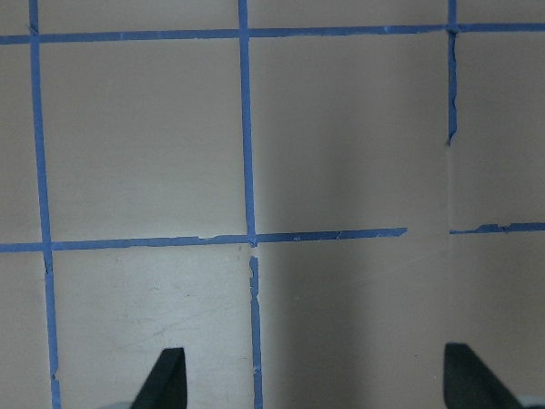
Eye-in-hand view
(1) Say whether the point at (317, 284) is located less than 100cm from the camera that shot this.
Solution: Yes
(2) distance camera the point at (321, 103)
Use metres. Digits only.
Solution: 0.496
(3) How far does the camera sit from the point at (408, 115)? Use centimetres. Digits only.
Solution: 49.8
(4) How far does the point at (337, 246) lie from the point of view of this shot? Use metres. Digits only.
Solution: 0.505
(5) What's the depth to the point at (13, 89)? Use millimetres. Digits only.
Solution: 489
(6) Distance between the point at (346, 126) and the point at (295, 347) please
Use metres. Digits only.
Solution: 0.272
